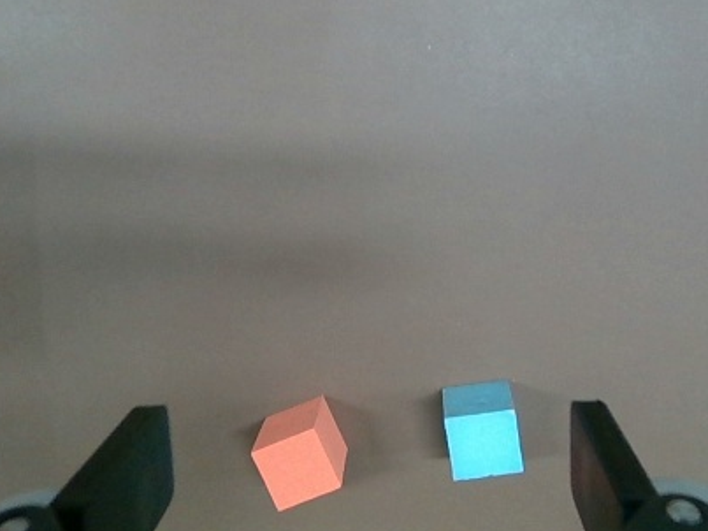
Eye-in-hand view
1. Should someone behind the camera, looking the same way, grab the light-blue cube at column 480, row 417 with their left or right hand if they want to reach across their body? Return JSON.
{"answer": "left"}
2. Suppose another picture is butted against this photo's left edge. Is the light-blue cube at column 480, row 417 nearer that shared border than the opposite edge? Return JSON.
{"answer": "no"}
